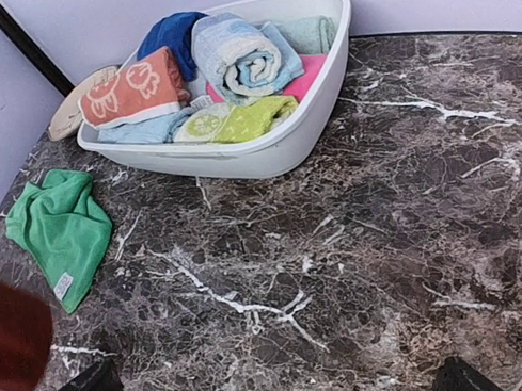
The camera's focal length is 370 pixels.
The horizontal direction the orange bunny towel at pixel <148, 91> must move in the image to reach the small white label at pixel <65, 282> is left.
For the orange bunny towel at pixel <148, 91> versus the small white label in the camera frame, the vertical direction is up.
